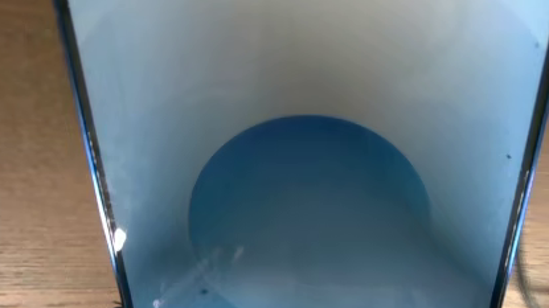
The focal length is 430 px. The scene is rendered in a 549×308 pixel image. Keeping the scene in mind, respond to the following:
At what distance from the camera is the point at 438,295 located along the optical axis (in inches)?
3.12

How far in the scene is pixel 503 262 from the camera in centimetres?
7.5

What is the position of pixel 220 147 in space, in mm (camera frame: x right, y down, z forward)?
(-9, -1, 76)

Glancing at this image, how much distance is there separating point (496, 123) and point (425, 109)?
0.012 meters

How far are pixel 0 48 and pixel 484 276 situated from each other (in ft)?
0.724

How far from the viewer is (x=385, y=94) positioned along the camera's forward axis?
0.069m

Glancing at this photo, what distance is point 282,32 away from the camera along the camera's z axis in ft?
0.224

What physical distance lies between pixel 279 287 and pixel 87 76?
0.166ft

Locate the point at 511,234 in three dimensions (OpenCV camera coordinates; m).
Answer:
(0.043, 0.015, 0.073)

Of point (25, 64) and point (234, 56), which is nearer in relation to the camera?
point (234, 56)

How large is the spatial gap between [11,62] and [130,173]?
0.167 m

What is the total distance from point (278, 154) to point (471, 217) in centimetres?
3.6

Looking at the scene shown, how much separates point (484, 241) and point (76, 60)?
77mm

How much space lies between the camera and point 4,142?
21.9 cm

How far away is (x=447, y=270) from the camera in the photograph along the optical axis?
0.077m

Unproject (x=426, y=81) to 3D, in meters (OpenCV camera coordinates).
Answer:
(0.024, -0.012, 0.067)

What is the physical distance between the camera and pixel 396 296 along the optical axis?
0.265 feet

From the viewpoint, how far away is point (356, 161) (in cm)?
7.4

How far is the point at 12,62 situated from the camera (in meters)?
0.210

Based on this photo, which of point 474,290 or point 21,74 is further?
point 21,74
